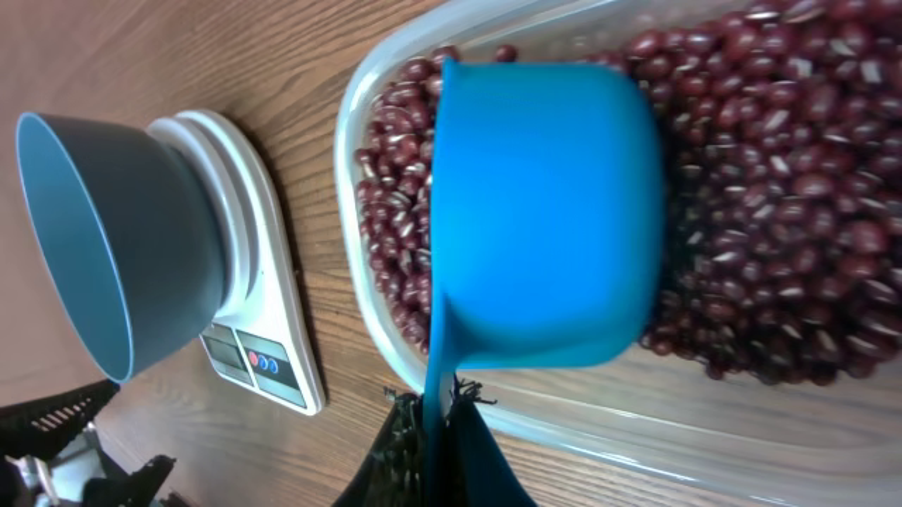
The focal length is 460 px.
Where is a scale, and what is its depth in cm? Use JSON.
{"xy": [255, 340], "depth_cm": 33.5}
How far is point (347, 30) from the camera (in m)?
0.231
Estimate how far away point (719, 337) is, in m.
0.119
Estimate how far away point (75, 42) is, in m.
0.468
